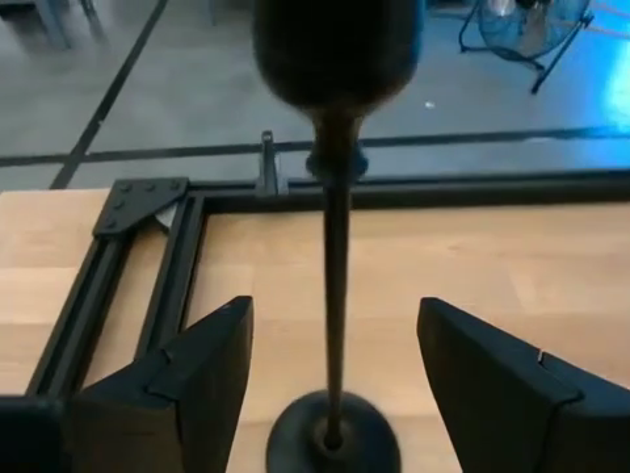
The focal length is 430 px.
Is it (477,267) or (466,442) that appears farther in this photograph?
(477,267)

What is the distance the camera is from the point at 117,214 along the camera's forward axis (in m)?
0.326

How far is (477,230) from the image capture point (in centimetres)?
33.0

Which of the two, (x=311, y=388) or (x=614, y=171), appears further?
(x=614, y=171)

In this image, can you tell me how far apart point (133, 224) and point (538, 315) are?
0.292 metres

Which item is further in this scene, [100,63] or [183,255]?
[100,63]

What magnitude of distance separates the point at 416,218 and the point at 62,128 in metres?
2.140

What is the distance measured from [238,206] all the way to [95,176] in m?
1.641

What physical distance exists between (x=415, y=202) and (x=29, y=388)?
293 millimetres

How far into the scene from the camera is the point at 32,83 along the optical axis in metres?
2.271

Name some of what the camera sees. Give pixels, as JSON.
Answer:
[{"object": "black candle stick holder", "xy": [334, 263]}]

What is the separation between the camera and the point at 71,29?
2.741 m

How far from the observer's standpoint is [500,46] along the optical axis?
2323 mm

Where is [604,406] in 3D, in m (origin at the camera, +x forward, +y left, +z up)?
(0.058, -0.039, -0.023)

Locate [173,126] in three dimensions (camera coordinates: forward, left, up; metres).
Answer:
(1.954, 0.658, 0.511)

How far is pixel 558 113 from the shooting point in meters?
1.975

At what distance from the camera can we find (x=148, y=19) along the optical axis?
9.305 ft

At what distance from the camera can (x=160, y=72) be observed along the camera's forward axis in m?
2.312
